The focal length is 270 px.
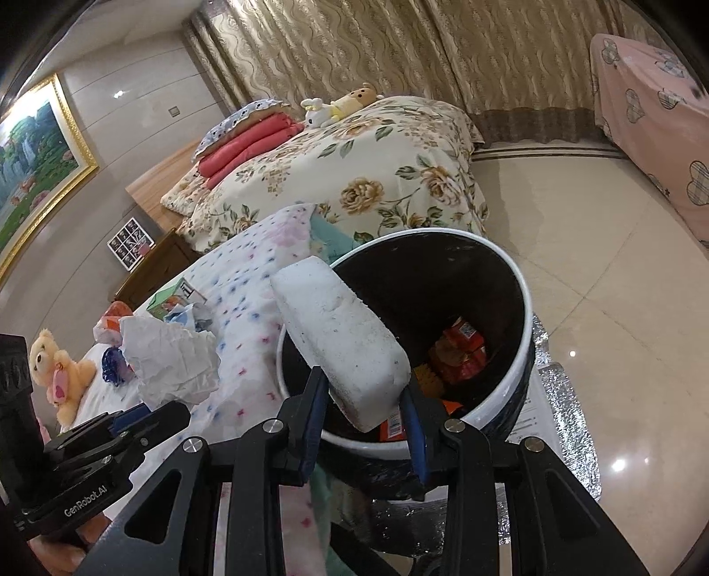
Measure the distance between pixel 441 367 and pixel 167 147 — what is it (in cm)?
227.0

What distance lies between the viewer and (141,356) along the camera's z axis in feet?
0.397

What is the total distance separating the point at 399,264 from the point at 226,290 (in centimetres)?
19.7

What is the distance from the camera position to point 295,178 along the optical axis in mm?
888

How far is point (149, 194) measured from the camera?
1.247 meters

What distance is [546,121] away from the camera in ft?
3.794

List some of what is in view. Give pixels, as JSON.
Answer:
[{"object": "glossy floor", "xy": [616, 465]}]

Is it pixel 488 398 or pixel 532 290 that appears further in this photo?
pixel 532 290

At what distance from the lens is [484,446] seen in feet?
0.216

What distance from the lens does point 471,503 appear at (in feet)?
0.151

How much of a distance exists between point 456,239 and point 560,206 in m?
1.022

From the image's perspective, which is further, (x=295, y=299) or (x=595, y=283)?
(x=595, y=283)

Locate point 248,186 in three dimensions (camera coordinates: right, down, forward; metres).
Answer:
(-0.468, -0.493, 0.997)

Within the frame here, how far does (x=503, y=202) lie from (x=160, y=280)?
173.4cm

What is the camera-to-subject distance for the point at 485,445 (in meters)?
0.066

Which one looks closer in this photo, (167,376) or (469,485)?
(469,485)

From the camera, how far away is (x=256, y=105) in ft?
3.441

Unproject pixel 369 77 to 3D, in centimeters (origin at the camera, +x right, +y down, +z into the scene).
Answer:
(6.0, -152.9, 136.9)
